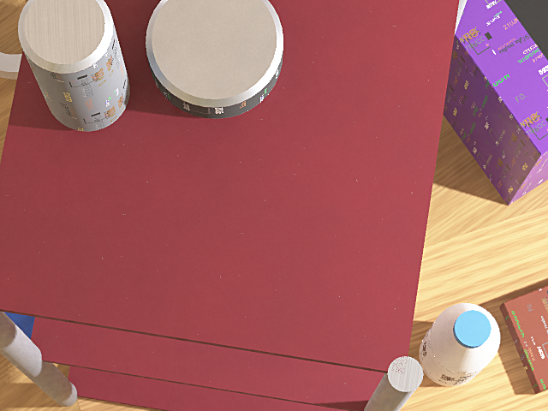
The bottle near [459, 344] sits fifty-six inches from the camera.
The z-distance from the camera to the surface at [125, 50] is forty-three inches.
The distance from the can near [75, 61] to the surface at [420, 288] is twenty-eight inches.
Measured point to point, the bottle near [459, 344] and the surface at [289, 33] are seventeen inches apart.
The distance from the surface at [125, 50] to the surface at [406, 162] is eight inches.
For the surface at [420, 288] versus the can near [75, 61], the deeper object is the surface at [420, 288].
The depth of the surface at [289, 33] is forty-three inches.
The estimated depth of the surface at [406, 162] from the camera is forty-three inches.
